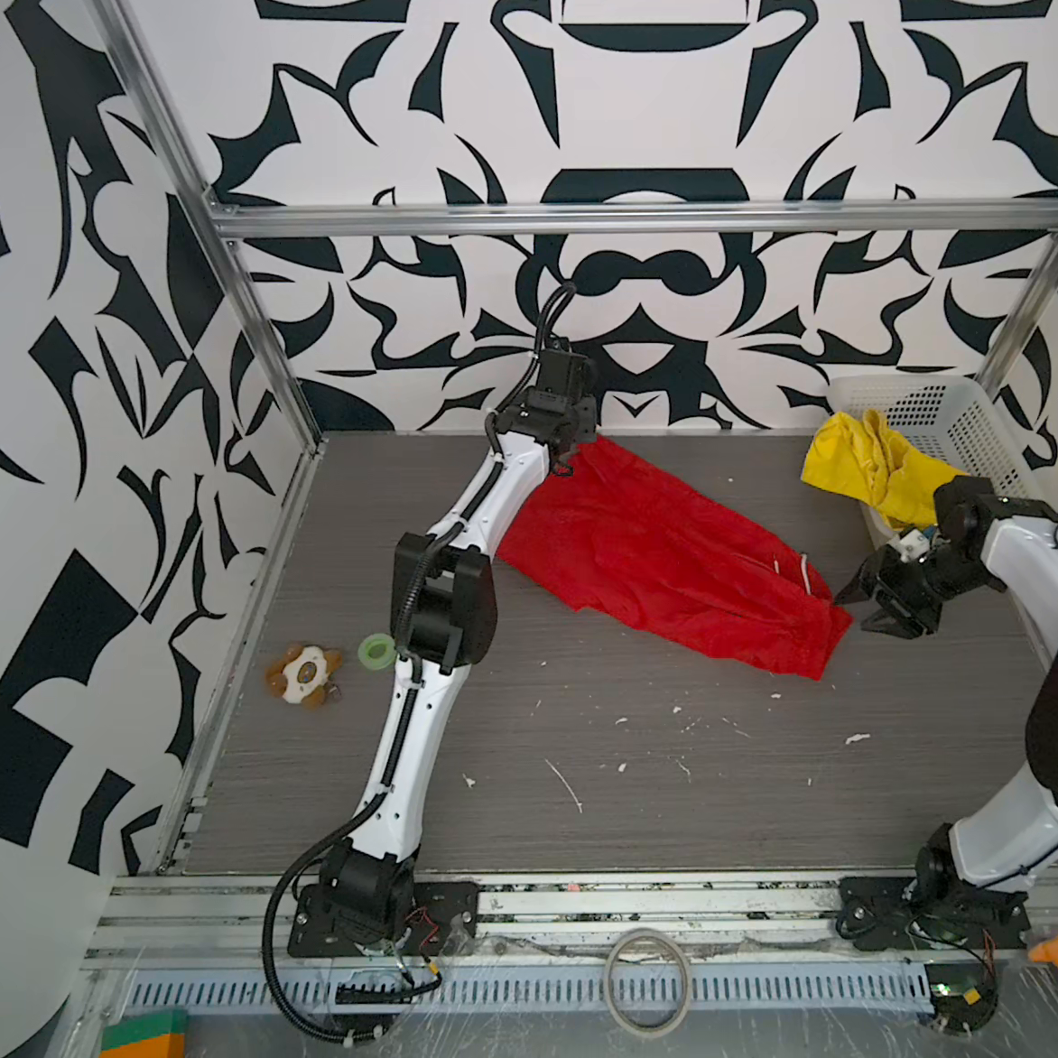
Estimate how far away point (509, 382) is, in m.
1.204
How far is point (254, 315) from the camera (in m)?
1.060
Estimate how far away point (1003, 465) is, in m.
1.096
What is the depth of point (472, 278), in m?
1.048
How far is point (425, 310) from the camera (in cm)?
109.4
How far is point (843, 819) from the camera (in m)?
0.828
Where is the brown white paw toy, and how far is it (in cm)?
(306, 673), 91.2 cm
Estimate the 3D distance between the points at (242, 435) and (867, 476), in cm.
96.3
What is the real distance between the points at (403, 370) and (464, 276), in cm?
21.6
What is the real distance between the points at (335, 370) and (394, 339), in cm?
13.1
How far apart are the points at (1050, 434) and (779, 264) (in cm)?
49.0
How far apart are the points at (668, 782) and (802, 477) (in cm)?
54.0
